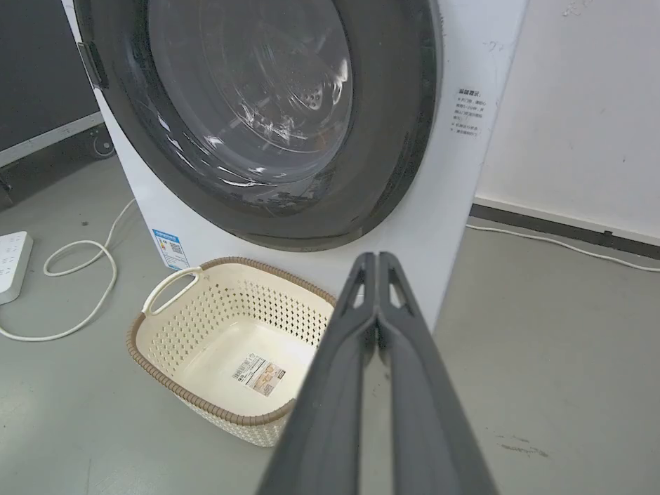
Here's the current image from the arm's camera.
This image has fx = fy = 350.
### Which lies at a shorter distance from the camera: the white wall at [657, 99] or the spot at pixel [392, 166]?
Going with the spot at pixel [392, 166].

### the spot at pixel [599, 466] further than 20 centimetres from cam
Yes

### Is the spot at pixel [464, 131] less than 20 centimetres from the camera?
No

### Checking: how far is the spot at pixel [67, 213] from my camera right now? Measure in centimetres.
The camera is 105.9 centimetres from the spot at pixel [67, 213].

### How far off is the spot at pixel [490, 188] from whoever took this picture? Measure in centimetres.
Approximately 91.9 centimetres.

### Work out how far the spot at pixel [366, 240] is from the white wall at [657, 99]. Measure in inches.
It's about 28.7 inches.

